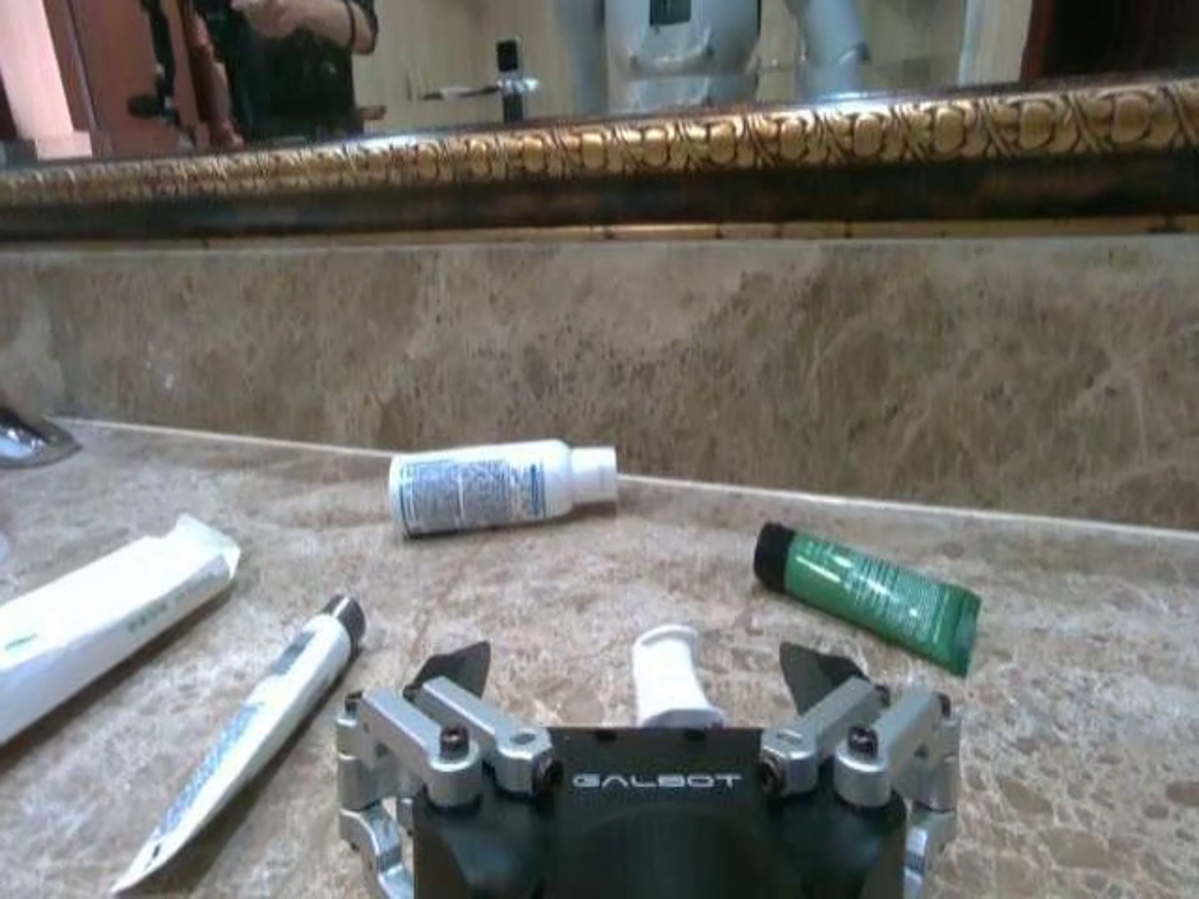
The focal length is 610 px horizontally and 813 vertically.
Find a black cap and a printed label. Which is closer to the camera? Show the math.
Black cap: pixel (772, 557), depth ≈ 30.9 cm
Printed label: pixel (493, 487), depth ≈ 36.8 cm
Comparison: 30.9 < 36.8
Closer: black cap
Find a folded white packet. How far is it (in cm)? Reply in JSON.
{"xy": [105, 607], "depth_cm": 28.5}
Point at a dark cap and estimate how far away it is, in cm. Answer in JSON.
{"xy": [347, 615], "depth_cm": 28.6}
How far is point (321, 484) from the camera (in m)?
0.451
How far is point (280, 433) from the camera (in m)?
0.521
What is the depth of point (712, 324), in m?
0.388
